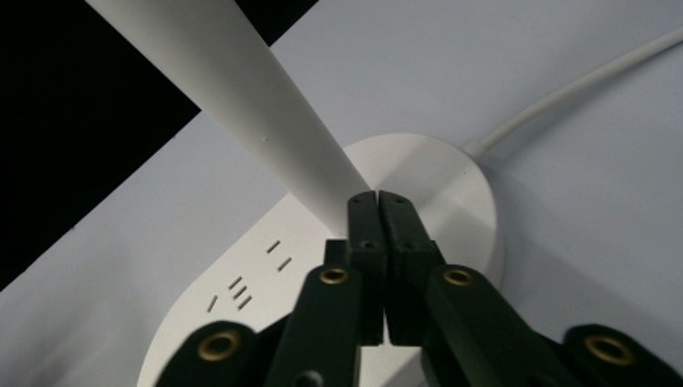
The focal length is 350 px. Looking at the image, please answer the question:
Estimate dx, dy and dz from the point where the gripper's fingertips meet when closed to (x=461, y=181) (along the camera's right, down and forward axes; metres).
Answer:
(0.039, -0.011, 0.026)

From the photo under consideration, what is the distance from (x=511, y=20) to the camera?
0.221 metres

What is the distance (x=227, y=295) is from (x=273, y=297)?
2.6cm

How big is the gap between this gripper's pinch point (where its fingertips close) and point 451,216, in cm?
3.8

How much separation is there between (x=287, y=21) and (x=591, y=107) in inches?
12.64

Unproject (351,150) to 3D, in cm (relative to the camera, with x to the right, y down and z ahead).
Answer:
(0.6, -2.1, 17.6)

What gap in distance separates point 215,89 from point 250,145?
1.9cm

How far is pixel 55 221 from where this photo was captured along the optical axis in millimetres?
369

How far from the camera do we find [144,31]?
0.213 feet

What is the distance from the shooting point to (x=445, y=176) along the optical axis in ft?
0.469

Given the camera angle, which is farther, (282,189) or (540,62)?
(282,189)

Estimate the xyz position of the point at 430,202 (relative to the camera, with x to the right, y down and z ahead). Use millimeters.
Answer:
(36, 4, 139)

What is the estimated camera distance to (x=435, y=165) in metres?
0.148

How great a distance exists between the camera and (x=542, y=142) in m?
0.166

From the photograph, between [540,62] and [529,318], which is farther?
[540,62]

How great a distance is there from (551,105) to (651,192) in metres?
0.057

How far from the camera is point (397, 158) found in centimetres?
15.9

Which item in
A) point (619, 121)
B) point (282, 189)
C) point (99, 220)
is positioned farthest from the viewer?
point (99, 220)

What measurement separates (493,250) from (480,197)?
22mm

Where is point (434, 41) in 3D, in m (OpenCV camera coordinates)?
(0.065, -0.107, 0.245)

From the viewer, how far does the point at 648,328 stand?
0.113m

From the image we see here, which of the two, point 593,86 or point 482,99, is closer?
point 593,86

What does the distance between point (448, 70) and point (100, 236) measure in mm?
316

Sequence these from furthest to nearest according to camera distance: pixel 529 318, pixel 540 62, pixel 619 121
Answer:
pixel 540 62 → pixel 619 121 → pixel 529 318

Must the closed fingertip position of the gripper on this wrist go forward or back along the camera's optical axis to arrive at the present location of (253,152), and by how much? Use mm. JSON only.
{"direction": "back", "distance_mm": 18}

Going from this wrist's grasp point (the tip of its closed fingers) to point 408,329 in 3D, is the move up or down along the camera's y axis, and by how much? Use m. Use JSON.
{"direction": "down", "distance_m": 0.023}

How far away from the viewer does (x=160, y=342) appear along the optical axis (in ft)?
0.538
